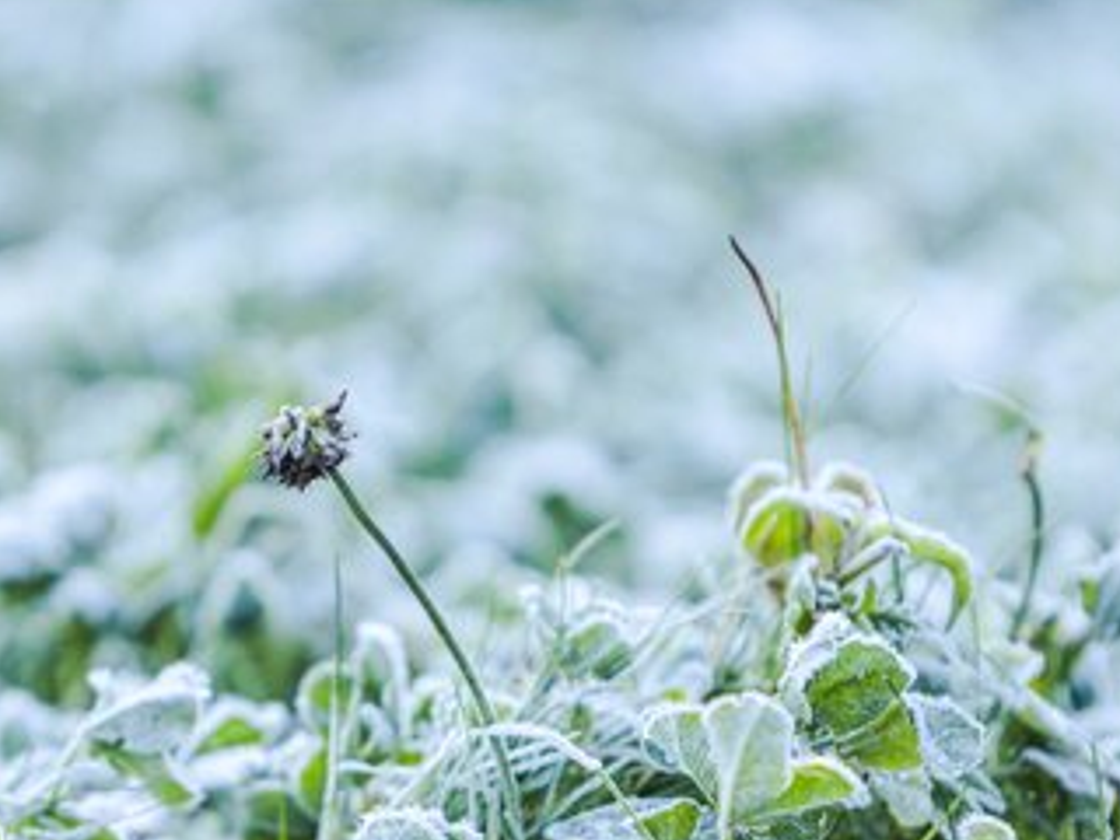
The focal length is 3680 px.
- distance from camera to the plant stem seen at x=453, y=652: 0.565m
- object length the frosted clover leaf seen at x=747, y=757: 0.034m
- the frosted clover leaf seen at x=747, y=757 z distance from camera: 0.546m
